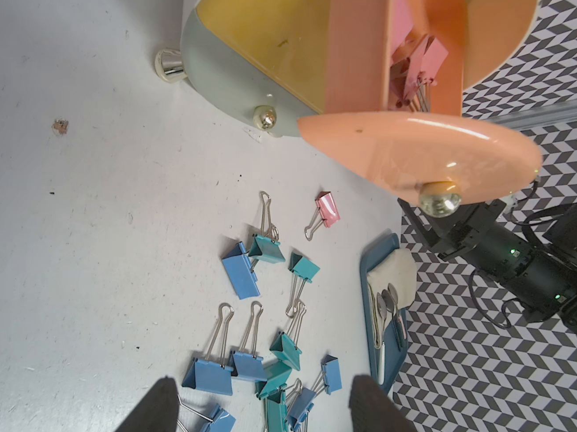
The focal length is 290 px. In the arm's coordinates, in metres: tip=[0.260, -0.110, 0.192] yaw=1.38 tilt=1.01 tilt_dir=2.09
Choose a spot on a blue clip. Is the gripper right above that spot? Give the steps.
Blue clip: pixel (209, 375)
Going straight down, the gripper lands at: (59, 312)
Error right in the image ≈ 0.130 m
Error up in the image ≈ -0.074 m
Image right, in the arm's axes = (cos(yaw), sin(yaw)) = (cos(1.38), sin(1.38)) = (0.190, 0.982)
Image up, in the arm's axes = (-sin(yaw), cos(yaw)) = (-0.982, 0.190)
Move = error right * image right + error up * image up = 0.130 * (0.190, 0.982) + (-0.074) * (-0.982, 0.190) = (0.097, 0.114) m
Goal = tip + move = (0.260, -0.110) + (0.097, 0.114) = (0.357, 0.004) m
Length of the move = sqrt(0.097^2 + 0.114^2) = 0.150 m
Lined up (within 0.02 m)? 0.150 >= 0.02, so no
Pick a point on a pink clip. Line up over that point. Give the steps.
Pink clip: pixel (326, 208)
Going straight down, the gripper lands at: (59, 312)
Error right in the image ≈ 0.376 m
Error up in the image ≈ 0.103 m
Image right, in the arm's axes = (cos(yaw), sin(yaw)) = (cos(1.38), sin(1.38)) = (0.190, 0.982)
Image up, in the arm's axes = (-sin(yaw), cos(yaw)) = (-0.982, 0.190)
Move = error right * image right + error up * image up = 0.376 * (0.190, 0.982) + 0.103 * (-0.982, 0.190) = (-0.030, 0.389) m
Goal = tip + move = (0.260, -0.110) + (-0.030, 0.389) = (0.230, 0.279) m
Length of the move = sqrt((-0.030)^2 + 0.389^2) = 0.390 m
Lined up before moving (within 0.02 m)? 0.390 >= 0.02, so no
